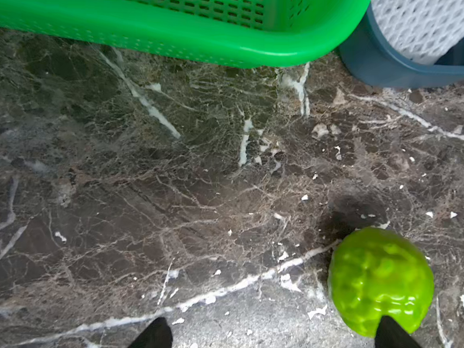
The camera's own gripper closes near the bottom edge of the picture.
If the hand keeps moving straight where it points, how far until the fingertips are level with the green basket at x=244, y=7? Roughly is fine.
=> 21 centimeters
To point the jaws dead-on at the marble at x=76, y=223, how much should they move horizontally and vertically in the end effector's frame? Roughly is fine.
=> left: 14 centimeters, then down: 3 centimeters
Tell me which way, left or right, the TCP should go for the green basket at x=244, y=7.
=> left
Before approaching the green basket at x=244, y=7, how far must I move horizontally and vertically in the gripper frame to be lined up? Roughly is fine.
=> left: 2 centimeters, then up: 11 centimeters
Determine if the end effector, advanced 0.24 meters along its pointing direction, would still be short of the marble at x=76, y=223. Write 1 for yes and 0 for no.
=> 0
